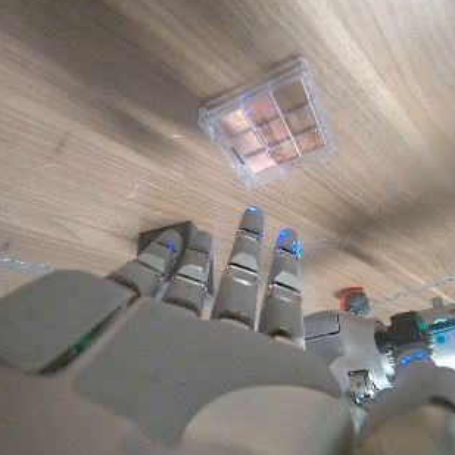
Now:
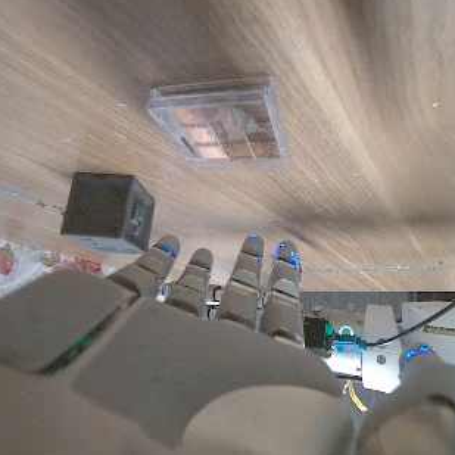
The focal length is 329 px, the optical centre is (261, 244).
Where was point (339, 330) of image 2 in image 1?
[433, 323]
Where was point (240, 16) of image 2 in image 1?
[267, 1]
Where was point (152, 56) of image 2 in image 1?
[198, 71]
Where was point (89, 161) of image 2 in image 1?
[151, 215]
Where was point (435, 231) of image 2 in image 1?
out of view
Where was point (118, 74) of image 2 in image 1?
[171, 101]
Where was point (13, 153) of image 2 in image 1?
[87, 227]
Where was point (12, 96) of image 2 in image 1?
[86, 158]
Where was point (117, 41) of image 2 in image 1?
[168, 66]
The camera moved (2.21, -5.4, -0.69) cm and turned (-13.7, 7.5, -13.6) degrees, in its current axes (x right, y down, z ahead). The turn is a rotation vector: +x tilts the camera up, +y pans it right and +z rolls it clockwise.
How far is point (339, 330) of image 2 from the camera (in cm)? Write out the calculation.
Same point in image 1: (433, 323)
Lens distortion: small, but non-square pixels can throw off triangulation
Depth ~ 30.3 cm
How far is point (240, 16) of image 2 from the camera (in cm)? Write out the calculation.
Same point in image 1: (267, 1)
Lens distortion: small, but non-square pixels can throw off triangulation
Depth ~ 13.6 cm
